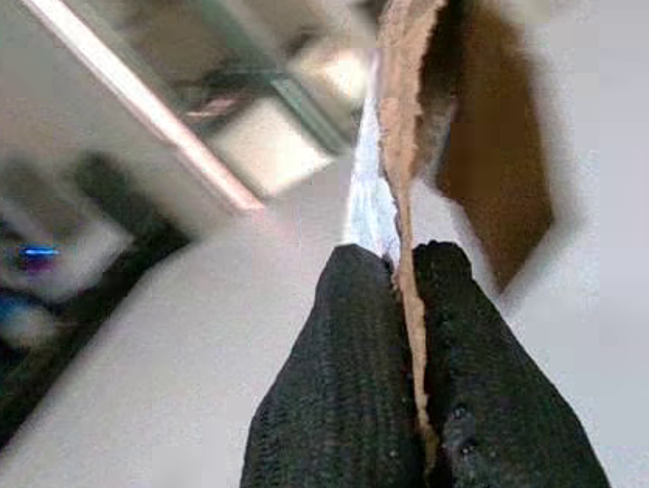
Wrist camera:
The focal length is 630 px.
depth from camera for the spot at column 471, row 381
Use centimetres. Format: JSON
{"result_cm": 6.4}

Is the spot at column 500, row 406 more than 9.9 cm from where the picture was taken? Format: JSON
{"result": false}

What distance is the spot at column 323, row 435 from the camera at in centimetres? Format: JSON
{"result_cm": 6.0}

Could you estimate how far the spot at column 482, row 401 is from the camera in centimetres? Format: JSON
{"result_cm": 6.2}

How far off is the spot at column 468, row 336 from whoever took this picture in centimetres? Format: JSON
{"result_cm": 6.9}

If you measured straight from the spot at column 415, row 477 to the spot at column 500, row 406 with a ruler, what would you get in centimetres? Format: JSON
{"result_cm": 1.1}

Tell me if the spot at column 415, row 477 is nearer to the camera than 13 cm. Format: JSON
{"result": true}

